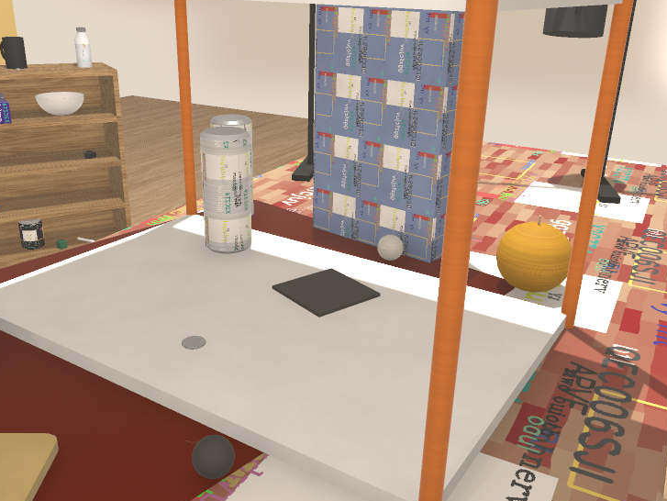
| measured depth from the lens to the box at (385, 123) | 76.5 cm |
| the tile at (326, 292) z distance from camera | 66.1 cm |
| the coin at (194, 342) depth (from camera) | 56.6 cm |
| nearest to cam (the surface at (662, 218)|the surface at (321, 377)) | the surface at (321, 377) |
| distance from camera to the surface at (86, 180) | 259.3 cm |
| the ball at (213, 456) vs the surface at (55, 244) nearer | the ball at (213, 456) |
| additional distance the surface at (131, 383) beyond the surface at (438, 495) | 13.8 cm |
